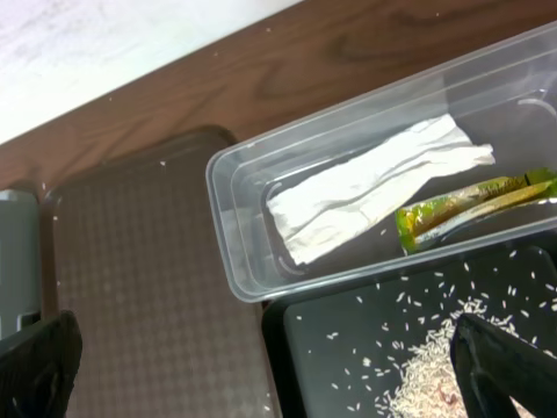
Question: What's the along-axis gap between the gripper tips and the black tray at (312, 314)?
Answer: Approximately 22.9 centimetres.

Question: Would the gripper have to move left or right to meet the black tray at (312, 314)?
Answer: Right.

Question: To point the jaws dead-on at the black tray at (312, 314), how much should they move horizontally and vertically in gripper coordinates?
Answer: Right 5.0 centimetres, then down 18.5 centimetres.

